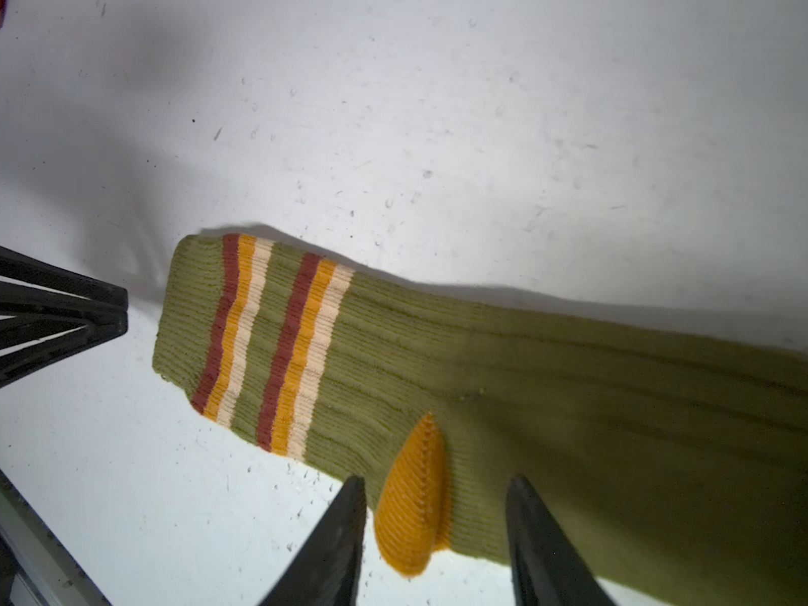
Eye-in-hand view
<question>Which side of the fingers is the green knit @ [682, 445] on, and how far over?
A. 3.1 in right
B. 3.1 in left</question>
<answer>A</answer>
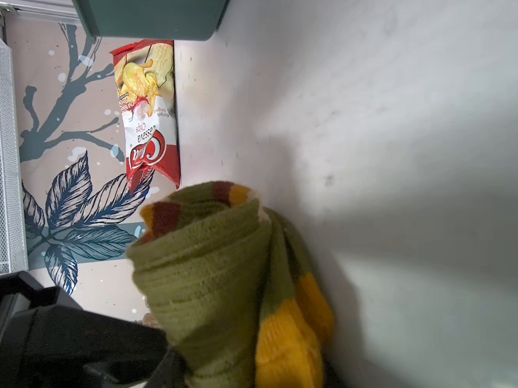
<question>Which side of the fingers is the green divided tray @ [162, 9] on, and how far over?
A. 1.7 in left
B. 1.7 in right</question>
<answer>A</answer>
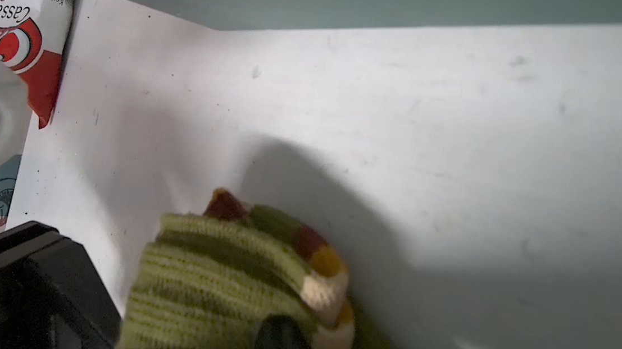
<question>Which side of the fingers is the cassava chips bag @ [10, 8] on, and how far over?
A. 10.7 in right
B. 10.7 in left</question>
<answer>B</answer>
